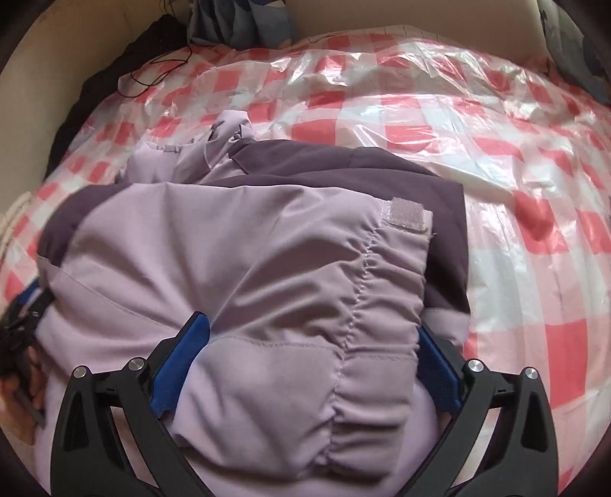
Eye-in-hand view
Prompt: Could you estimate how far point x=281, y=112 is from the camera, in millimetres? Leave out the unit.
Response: 256

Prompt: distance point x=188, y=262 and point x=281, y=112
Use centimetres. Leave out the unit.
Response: 23.3

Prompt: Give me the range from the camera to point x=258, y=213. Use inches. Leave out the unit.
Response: 4.1

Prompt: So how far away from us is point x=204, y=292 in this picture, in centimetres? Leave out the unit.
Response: 10.2

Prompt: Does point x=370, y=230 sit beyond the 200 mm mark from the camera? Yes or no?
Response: No

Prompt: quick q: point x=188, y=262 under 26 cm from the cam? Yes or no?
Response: Yes

